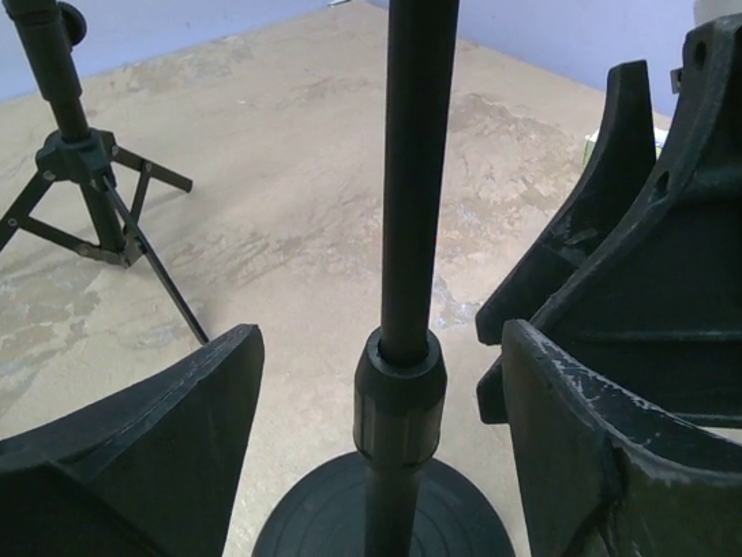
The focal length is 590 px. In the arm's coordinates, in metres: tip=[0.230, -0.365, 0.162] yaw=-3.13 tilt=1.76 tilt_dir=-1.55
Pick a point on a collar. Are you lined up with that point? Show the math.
Collar: pixel (401, 393)
Going straight down, the gripper lands: below the image
Error right in the image: about 0.005 m
Error up in the image: about -0.016 m, after correcting for the viewing angle (in raw pixels, the point is above the landing spot)
Image right, in the arm's axes = (cos(yaw), sin(yaw)) = (cos(-3.13), sin(-3.13)) = (-1.000, -0.012)
Image up, in the arm's axes = (-sin(yaw), cos(yaw)) = (0.012, -1.000)
Move = error right * image right + error up * image up = 0.005 * (-1.000, -0.012) + (-0.016) * (0.012, -1.000) = (-0.005, 0.016) m
New position = tip + move = (0.230, -0.365) + (-0.005, 0.016) = (0.225, -0.349) m
Length of the move = sqrt((-0.005)^2 + 0.016^2) = 0.017 m
Lined up (within 0.02 m)? 0.017 < 0.02, so yes
